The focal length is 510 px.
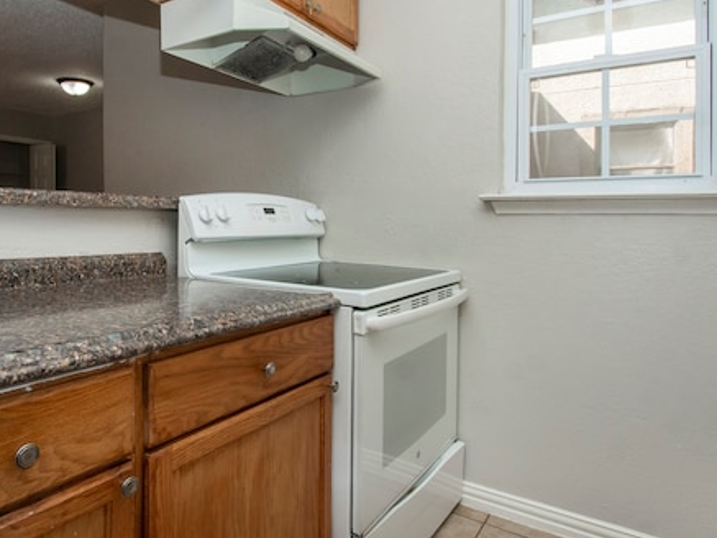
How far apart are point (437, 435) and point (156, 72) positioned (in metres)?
2.22

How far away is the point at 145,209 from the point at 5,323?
2.66ft

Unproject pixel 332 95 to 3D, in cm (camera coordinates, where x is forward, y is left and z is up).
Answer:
(204, 11, 70)

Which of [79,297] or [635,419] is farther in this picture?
[635,419]

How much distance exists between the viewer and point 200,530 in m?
0.95

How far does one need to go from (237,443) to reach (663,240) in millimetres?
1335

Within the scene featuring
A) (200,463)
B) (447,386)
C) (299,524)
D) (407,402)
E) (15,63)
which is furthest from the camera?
(15,63)

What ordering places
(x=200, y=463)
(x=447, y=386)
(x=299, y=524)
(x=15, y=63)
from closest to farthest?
(x=200, y=463), (x=299, y=524), (x=447, y=386), (x=15, y=63)

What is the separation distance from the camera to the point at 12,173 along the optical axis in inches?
205

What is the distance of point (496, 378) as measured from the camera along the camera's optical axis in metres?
1.85

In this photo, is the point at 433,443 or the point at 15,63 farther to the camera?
the point at 15,63

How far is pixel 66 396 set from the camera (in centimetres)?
70

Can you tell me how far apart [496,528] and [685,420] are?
0.68 metres

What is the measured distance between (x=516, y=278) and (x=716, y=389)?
62cm

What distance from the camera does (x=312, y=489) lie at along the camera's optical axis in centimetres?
126

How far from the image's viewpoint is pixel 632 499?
5.49 ft

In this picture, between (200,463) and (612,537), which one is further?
(612,537)

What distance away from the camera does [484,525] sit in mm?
1800

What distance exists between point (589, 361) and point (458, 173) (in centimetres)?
75

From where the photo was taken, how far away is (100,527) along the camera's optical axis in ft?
2.56

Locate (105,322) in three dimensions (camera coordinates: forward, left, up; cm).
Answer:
(85, 43, -9)

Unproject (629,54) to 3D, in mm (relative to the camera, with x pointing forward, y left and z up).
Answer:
(1653, -842, 674)

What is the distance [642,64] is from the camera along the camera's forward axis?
64.5 inches
